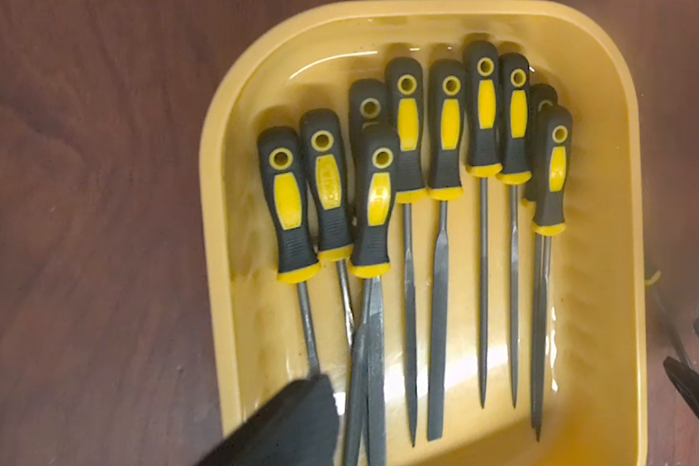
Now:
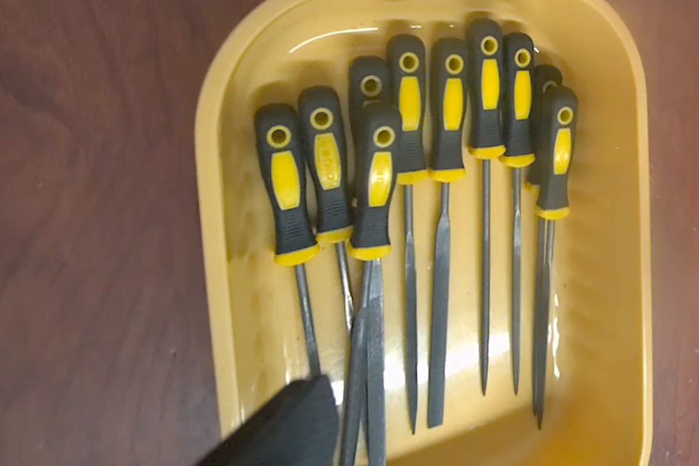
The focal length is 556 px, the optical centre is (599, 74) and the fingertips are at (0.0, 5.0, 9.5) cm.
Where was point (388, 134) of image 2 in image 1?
[387, 155]
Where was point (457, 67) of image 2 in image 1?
[454, 88]
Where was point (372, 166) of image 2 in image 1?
[371, 186]
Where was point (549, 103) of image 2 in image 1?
[544, 122]
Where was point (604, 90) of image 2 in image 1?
[598, 109]
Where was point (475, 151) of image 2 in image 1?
[472, 169]
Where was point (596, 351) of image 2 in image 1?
[593, 364]
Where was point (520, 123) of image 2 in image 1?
[517, 141]
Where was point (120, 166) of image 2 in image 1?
[129, 189]
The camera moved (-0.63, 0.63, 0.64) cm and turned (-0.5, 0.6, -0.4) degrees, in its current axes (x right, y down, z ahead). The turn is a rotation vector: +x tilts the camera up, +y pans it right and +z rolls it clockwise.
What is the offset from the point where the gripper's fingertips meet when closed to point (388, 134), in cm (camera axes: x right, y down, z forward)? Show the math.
In image 1: (387, 155)
Lens distortion: small, but non-square pixels can throw off triangulation
Estimated depth ~ 23.0 cm
Right of the camera ~ -8.7 cm
Down from the camera ~ 2.3 cm
Offset = (right, down, depth) - fingertips = (-8.7, 2.3, 23.0) - (0.0, 5.0, 9.5) = (-8.7, -2.7, 13.5) cm
Would closing now pinch that exact spot? no
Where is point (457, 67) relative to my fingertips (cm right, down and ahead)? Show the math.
In image 1: (454, 88)
Lens distortion: small, but non-square pixels can throw off triangulation
Estimated depth ~ 25.7 cm
Right of the camera = (x - centre x) * depth / focal length = (457 - 599) * 25.7 / 556 = -6.6 cm
Down from the camera = (y - centre y) * depth / focal length = (67 - 74) * 25.7 / 556 = -0.3 cm
Offset = (right, down, depth) - fingertips = (-6.6, -0.3, 25.7) - (0.0, 5.0, 9.5) = (-6.6, -5.3, 16.2) cm
Would closing now pinch that exact spot? no
